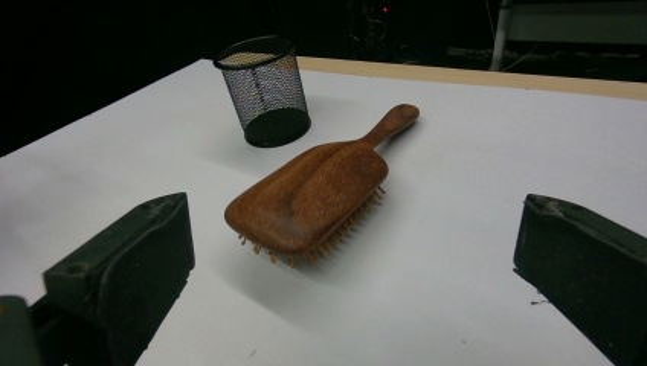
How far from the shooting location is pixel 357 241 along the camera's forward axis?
25.3cm

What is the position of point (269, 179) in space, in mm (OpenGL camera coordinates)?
(-42, 3, -259)

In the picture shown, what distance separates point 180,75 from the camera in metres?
0.63

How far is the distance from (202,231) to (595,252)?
278mm

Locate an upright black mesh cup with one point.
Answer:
(264, 89)

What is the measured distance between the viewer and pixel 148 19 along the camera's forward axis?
0.87 metres

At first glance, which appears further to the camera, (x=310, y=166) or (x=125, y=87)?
(x=125, y=87)

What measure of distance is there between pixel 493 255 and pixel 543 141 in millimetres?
149

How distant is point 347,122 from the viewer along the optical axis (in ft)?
1.28

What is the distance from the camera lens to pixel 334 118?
15.90 inches

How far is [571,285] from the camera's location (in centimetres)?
7.3

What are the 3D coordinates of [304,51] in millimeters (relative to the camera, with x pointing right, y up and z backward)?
(-93, 665, -1673)

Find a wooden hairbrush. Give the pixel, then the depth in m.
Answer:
(318, 189), 0.242 m

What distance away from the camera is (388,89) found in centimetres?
43.8

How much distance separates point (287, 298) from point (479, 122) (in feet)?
0.86

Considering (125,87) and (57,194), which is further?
(125,87)

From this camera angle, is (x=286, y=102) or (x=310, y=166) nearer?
(x=310, y=166)

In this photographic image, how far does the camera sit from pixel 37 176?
41.9cm

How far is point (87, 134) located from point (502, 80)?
0.60 meters
